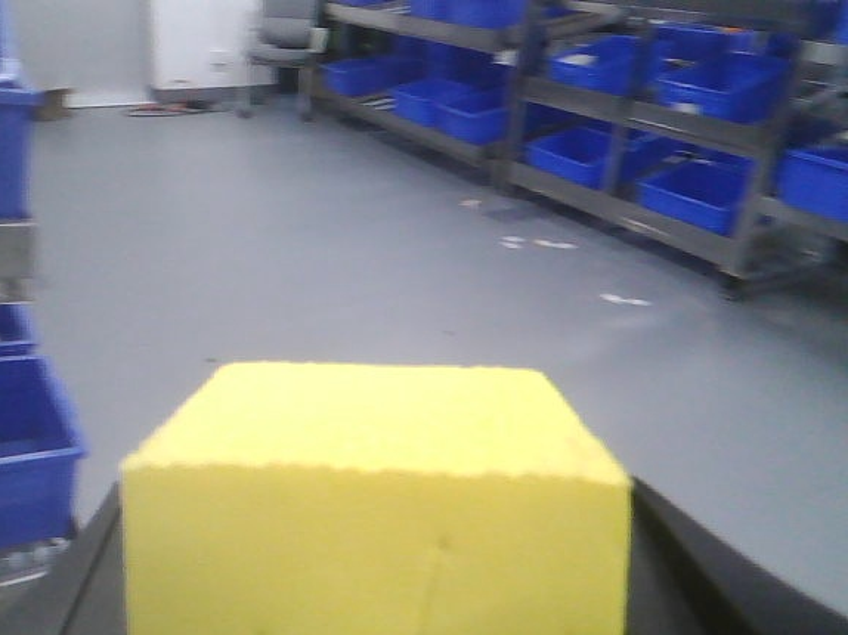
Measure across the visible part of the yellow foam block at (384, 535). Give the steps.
Actual size ≈ 5.3 cm
Opposite edges: (124, 535), (630, 535)
Apparent size = 630 - 124 = 506 px
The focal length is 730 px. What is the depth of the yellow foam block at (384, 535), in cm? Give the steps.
Distance from the camera = focal length · actual size / apparent size = 730 · 5.3 / 506 = 7.6 cm
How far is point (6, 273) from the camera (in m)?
0.850
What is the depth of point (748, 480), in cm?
166.4
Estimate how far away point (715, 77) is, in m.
2.680
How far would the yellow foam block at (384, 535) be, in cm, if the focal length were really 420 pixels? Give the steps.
Distance from the camera = focal length · actual size / apparent size = 420 · 5.3 / 506 = 4.4 cm
